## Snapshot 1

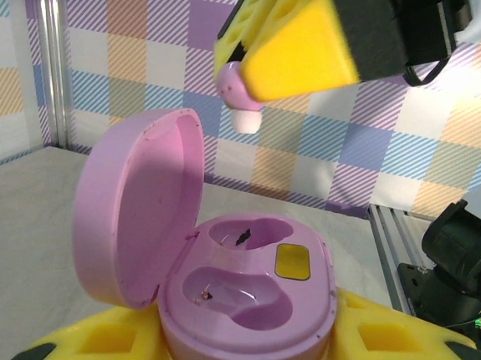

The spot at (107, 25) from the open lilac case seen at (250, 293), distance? 75.3 cm
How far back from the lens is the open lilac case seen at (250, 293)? 8.1 cm
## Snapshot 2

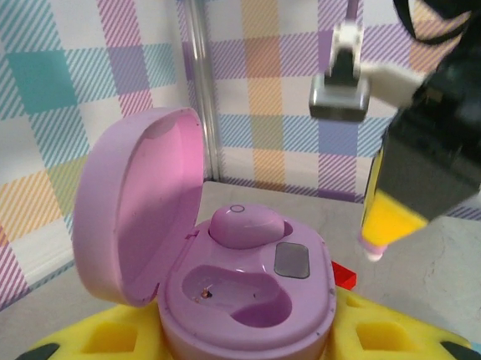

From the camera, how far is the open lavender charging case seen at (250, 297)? 7.0 cm
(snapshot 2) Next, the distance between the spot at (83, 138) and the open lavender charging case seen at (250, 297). 59.7 cm
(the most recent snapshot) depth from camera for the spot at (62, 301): 48.0 cm
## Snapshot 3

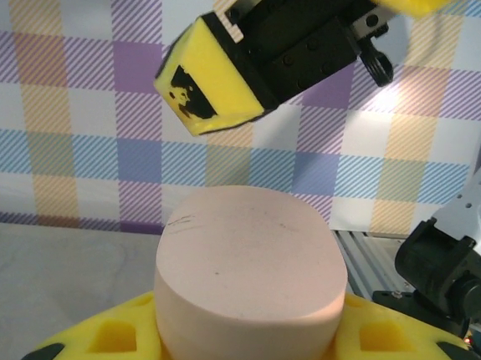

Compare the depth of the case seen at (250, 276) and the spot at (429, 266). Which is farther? The spot at (429, 266)
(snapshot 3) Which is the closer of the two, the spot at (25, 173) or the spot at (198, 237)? The spot at (198, 237)
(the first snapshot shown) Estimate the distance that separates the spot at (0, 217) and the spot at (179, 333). 53.5 cm
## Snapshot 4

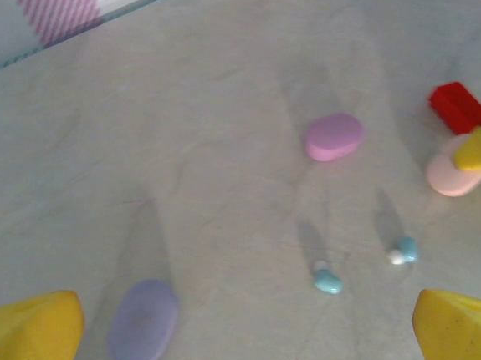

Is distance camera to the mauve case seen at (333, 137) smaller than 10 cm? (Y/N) N
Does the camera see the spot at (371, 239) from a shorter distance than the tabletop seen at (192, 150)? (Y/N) Y
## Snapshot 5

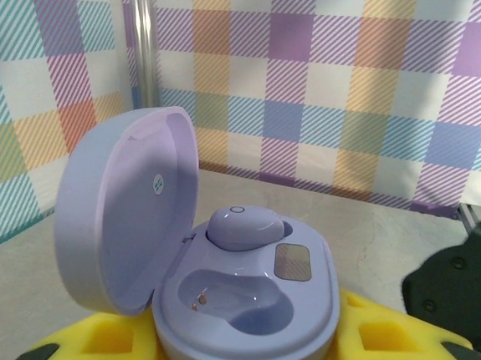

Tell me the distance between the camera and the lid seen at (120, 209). 7.1 cm
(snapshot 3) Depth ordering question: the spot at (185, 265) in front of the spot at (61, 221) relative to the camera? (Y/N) Y
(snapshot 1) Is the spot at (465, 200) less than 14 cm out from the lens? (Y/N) N
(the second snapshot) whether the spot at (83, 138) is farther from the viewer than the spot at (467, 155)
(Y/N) Y
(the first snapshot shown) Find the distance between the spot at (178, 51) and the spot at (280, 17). 61.2 cm
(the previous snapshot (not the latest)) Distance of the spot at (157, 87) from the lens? 38.1 cm
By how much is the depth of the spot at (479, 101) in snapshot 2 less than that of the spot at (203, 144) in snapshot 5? 67.1 cm
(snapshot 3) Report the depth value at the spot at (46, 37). 58.9 cm
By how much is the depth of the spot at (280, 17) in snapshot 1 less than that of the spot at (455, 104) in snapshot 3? 49.9 cm
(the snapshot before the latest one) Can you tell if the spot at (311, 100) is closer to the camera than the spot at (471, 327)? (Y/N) N
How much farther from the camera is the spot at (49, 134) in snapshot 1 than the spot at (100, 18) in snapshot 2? 18.3 cm
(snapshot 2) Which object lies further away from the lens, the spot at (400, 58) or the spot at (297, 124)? The spot at (297, 124)
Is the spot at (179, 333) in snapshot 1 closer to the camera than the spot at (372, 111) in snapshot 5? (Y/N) Y
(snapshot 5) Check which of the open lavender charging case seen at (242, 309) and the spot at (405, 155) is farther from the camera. The spot at (405, 155)
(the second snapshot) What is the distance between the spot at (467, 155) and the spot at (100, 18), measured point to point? 62.3 cm
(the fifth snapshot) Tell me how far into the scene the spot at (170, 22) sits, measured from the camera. 74.3 cm
